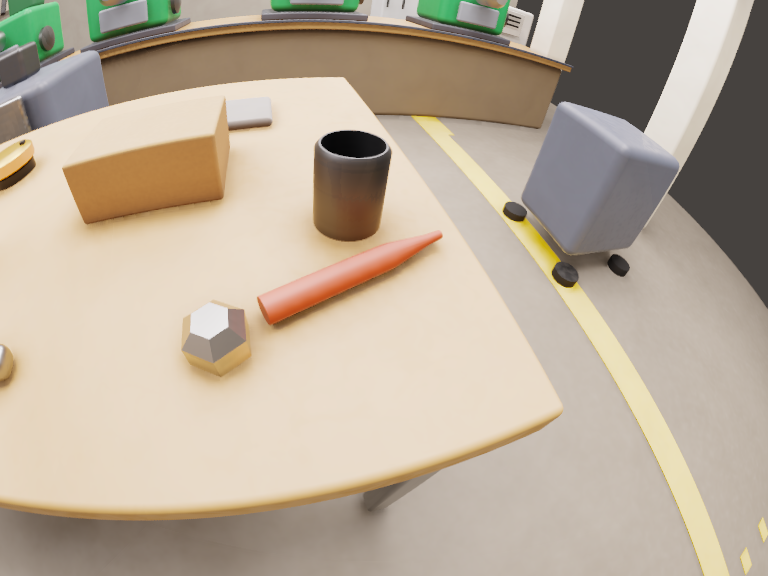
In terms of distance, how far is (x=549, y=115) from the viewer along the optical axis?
3.711 metres

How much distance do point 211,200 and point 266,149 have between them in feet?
0.486

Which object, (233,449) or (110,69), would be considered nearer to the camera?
(233,449)

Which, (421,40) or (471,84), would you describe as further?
(471,84)

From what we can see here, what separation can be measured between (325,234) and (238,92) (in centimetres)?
56.2

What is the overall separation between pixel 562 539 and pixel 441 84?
9.934 ft

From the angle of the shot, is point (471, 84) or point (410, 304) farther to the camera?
point (471, 84)

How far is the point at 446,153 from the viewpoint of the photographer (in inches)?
90.21

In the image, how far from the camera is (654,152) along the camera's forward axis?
3.719ft

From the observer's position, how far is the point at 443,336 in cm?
29.5

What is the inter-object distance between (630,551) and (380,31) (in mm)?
3150

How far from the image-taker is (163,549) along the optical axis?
0.627 metres

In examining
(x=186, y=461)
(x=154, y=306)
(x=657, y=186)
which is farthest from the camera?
(x=657, y=186)

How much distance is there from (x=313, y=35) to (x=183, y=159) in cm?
232.4

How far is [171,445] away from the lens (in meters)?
0.197

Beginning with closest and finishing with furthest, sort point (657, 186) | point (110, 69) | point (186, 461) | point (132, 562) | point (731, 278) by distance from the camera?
point (186, 461) < point (132, 562) < point (657, 186) < point (110, 69) < point (731, 278)

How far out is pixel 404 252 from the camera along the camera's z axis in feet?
1.084

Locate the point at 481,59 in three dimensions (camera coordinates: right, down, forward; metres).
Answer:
(0.820, -1.922, 2.412)

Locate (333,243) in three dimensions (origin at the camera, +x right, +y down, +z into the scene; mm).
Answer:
(-52, -46, 355)

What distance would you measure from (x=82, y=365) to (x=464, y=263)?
15.24 inches

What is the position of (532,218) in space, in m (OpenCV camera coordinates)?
(0.877, -0.410, 1.900)

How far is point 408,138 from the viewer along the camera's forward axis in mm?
2380

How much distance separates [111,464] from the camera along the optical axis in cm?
17.4
